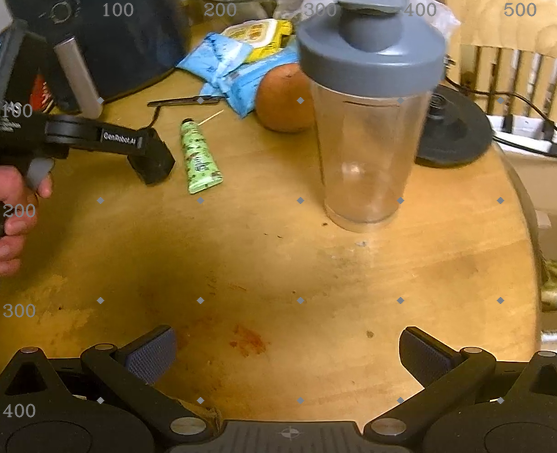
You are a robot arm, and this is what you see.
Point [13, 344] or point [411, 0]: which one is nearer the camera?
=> It looks like point [13, 344] is nearer.
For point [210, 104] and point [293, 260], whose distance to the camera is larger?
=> Point [210, 104] lies farther out.
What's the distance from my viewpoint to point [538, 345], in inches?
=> Point [538, 345] sits about 8.4 inches away.
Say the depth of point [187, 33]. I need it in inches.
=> About 20.4 inches from the camera.
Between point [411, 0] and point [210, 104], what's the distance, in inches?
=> About 11.8 inches, straight-line.
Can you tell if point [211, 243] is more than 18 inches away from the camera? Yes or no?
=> no
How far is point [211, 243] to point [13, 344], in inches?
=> Best guess: 10.3 inches.
